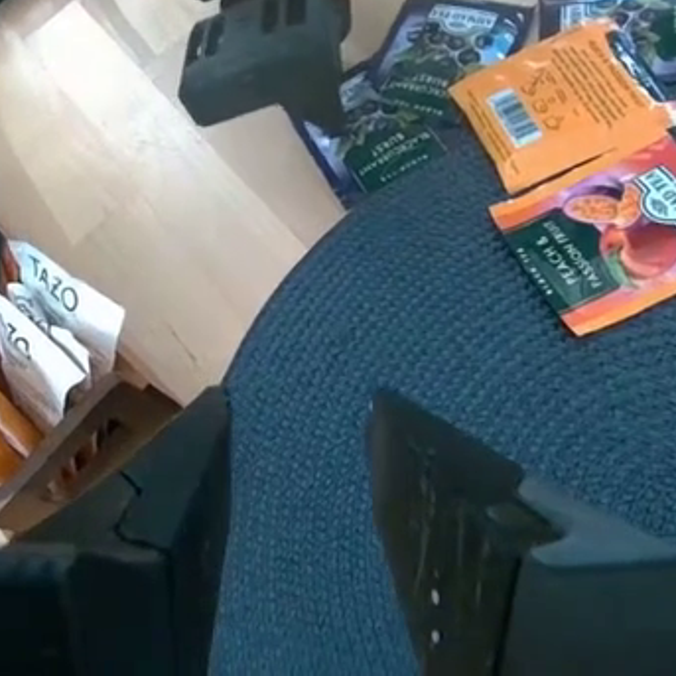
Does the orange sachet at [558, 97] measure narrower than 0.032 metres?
Nope.
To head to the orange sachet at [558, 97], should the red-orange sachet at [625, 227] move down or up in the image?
Up.
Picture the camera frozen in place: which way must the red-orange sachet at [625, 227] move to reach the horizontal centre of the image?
Left.
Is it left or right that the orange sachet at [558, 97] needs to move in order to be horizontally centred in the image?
Left.
